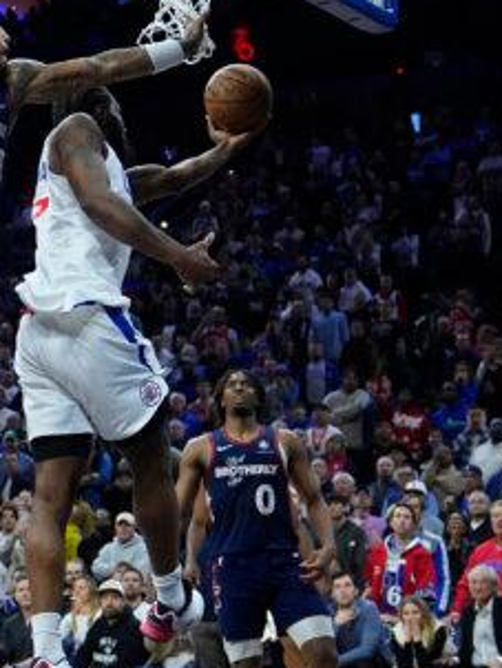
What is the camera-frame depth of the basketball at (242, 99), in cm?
807.8
